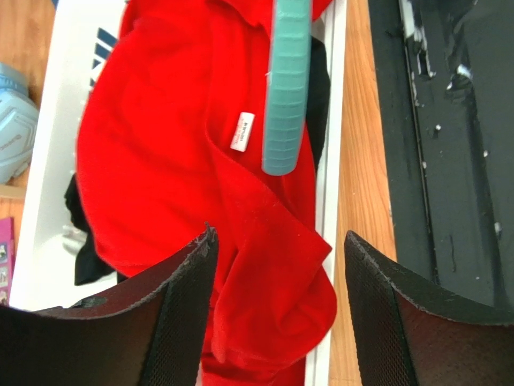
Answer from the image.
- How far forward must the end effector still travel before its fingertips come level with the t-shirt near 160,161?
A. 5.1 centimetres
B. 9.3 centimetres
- B
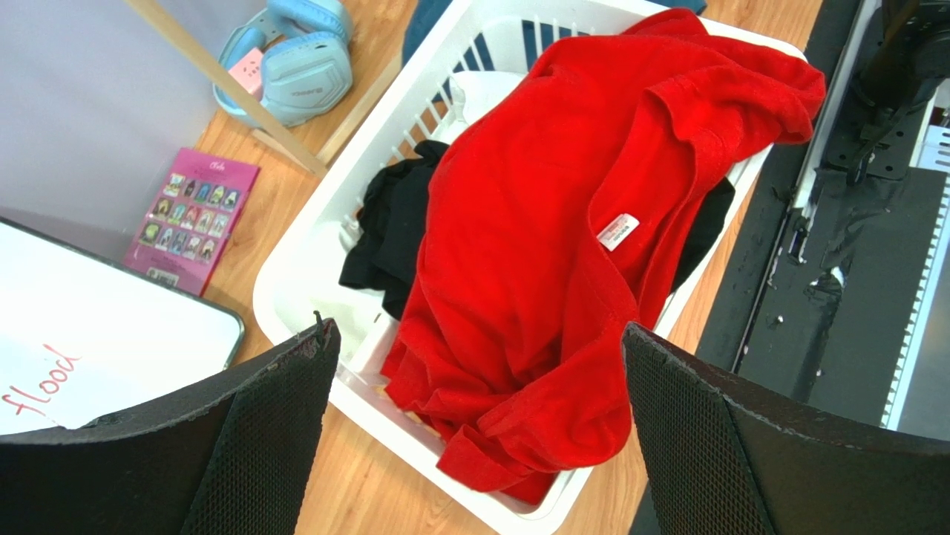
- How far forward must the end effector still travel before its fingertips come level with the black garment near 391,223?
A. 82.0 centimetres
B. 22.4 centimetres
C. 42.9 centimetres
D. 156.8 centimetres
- B
